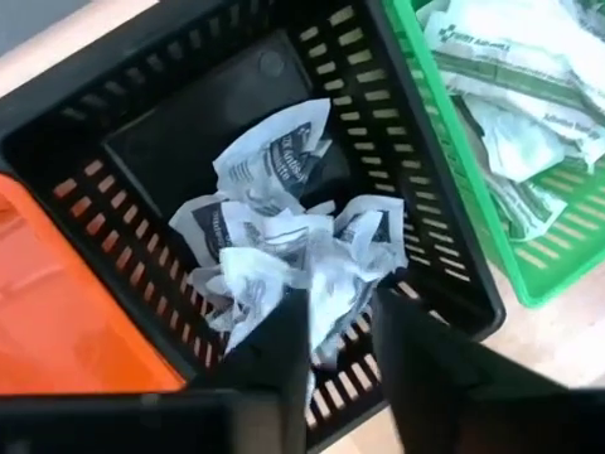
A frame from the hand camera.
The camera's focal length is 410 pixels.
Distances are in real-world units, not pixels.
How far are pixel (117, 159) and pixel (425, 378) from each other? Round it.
Roughly 0.13 metres.
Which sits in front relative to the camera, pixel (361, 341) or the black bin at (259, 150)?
I'd say the black bin at (259, 150).
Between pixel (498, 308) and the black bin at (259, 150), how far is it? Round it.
Best guess: 0.11 metres.
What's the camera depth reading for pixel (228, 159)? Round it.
Somewhere near 0.15 metres.
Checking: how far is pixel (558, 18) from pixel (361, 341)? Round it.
Around 0.15 metres.
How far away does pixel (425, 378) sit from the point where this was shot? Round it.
0.07 metres or so.
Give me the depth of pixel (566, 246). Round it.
Maybe 0.17 metres.
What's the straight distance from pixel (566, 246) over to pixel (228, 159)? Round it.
About 0.14 metres apart.
